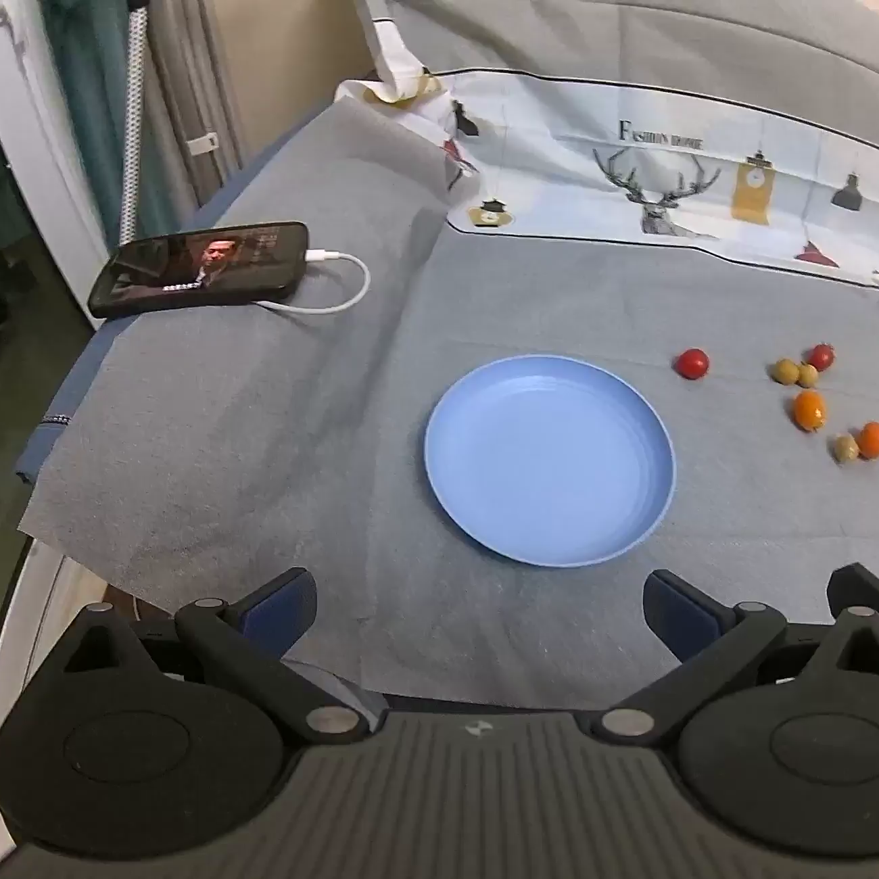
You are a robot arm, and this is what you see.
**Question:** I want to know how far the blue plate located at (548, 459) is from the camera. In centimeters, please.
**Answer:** 39.4 cm.

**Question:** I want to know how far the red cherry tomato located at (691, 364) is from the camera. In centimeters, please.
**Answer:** 45.0 cm.

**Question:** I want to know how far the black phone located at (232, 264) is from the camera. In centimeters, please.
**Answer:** 28.3 cm.

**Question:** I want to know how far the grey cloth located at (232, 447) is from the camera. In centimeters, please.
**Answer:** 24.7 cm.

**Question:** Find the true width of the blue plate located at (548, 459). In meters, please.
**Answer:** 0.193 m.

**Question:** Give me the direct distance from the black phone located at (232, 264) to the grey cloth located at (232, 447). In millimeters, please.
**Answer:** 129 mm.

